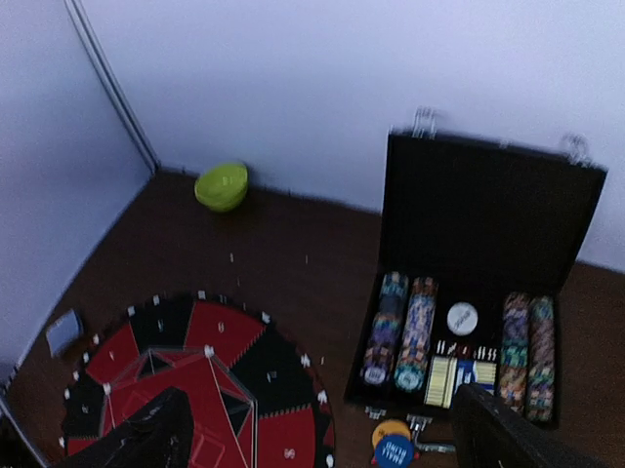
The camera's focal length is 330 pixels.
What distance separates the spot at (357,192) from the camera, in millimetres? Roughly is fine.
About 625 mm.
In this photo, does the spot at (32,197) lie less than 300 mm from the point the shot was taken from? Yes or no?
No.
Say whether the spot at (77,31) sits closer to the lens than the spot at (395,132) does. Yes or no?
No.
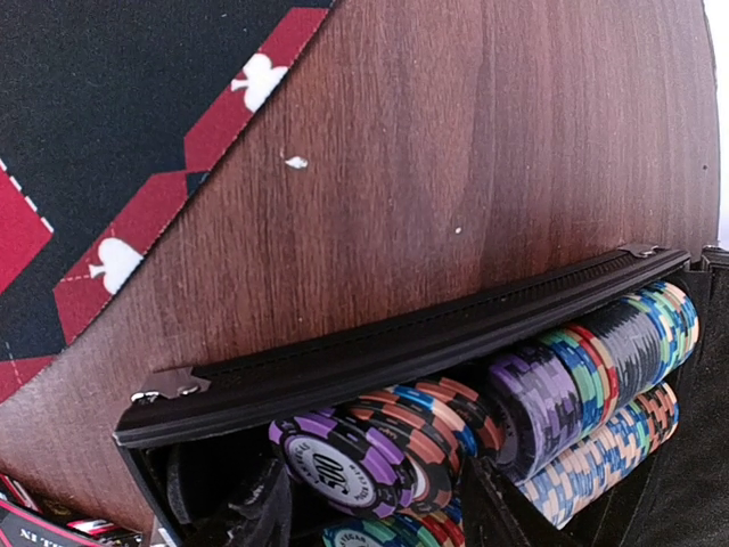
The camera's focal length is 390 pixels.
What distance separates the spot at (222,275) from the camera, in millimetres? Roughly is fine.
About 97 mm.
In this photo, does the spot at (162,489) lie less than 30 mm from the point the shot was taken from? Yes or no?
No.
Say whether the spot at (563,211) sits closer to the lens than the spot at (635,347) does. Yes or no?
No.
